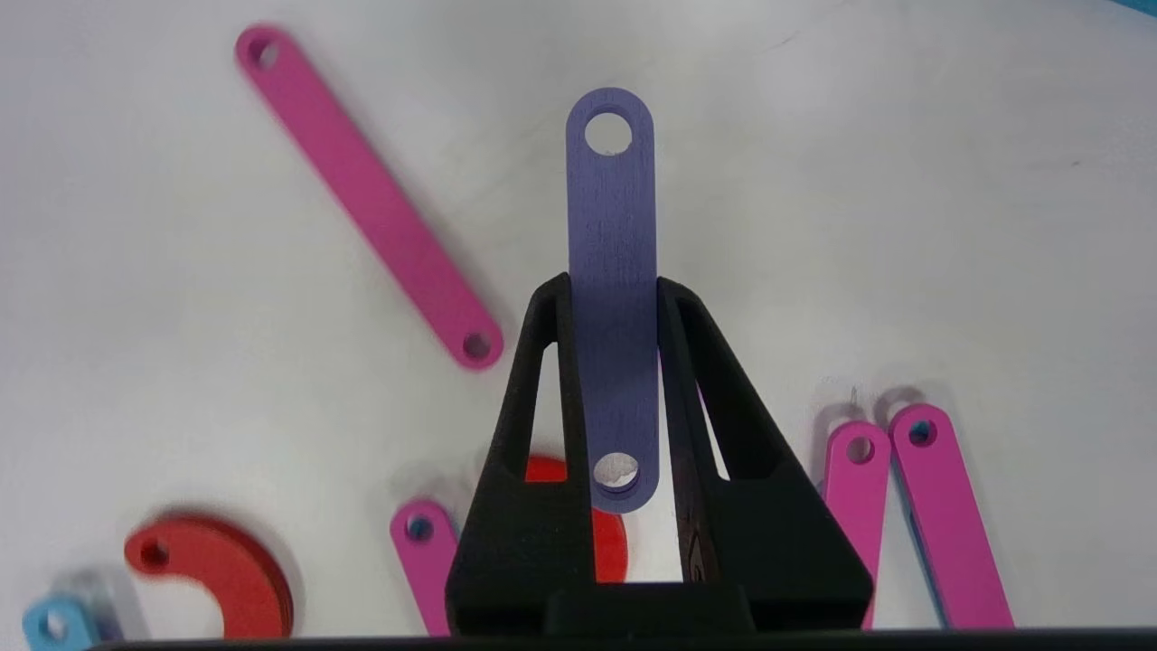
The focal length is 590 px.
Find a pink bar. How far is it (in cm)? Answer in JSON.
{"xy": [271, 60], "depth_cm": 18.5}
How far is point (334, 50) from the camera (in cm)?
18.9
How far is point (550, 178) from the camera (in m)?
0.19
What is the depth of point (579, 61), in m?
0.19
